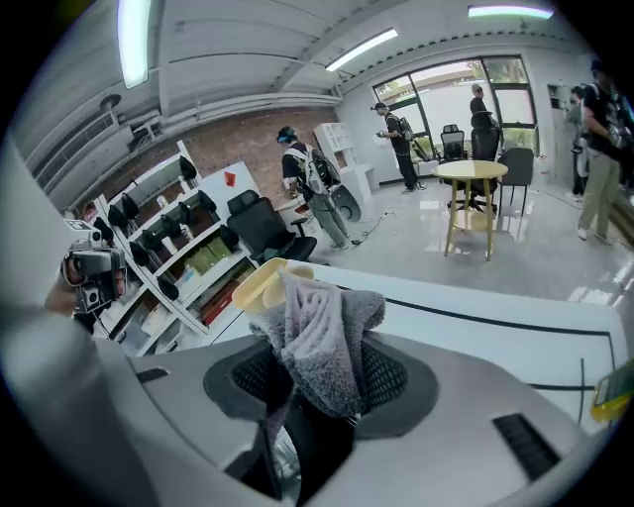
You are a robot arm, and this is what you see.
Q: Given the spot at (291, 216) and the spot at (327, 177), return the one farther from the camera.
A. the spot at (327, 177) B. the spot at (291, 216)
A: B
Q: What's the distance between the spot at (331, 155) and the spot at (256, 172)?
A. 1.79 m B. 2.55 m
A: A
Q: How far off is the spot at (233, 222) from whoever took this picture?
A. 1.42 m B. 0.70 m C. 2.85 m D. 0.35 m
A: A
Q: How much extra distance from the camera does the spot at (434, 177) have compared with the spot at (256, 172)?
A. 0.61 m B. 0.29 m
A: A
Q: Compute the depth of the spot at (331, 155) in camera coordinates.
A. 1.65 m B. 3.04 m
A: B
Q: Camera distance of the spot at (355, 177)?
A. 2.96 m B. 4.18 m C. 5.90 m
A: A
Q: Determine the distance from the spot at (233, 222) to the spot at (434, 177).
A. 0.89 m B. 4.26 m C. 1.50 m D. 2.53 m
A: B
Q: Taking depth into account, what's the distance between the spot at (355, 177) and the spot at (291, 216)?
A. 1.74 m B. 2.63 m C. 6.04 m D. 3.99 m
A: A
